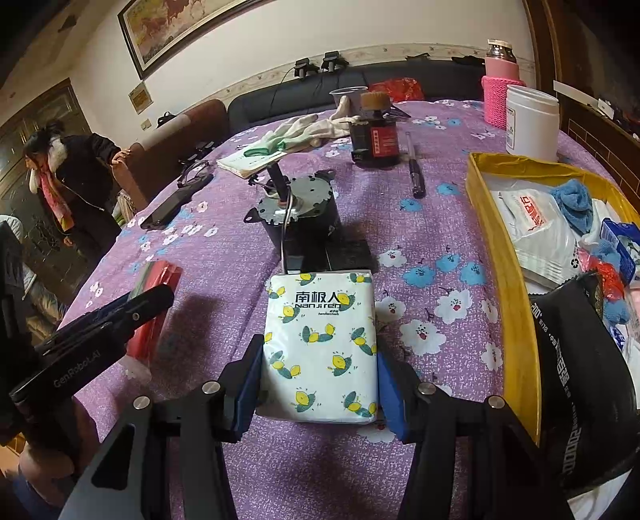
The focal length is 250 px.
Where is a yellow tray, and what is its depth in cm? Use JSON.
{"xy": [516, 320], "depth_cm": 9.2}
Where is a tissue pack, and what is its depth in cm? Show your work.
Position in the image: (322, 348)
Edges: (264, 343), (376, 347)
Apparent span = sqrt((376 - 264)**2 + (347 - 343)**2) = 112 px
Physical span ~ 5.0 cm
Depth = focal length * physical span / apparent span = 250 * 5.0 / 112 = 11.2 cm
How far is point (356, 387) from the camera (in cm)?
9.5
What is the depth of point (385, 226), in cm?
20.4
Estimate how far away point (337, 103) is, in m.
0.396
